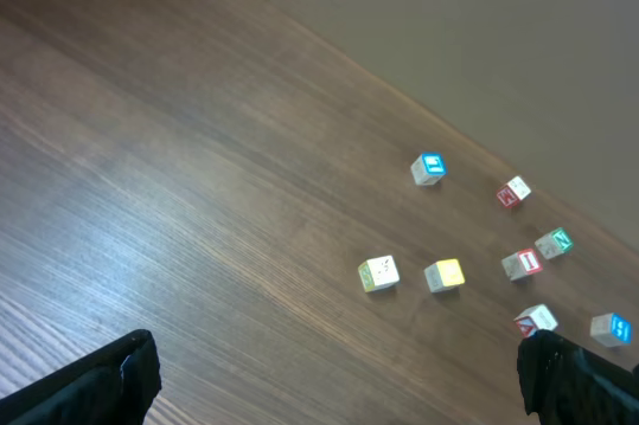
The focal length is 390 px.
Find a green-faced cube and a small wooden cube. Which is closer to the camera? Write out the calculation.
Green-faced cube: pixel (555, 243), depth: about 51.8 cm
Small wooden cube: pixel (445, 277), depth: about 43.1 cm
Comparison: 43.1 < 51.8
Closer: small wooden cube
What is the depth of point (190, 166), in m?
0.420
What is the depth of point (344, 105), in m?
0.539
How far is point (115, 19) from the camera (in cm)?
47.6
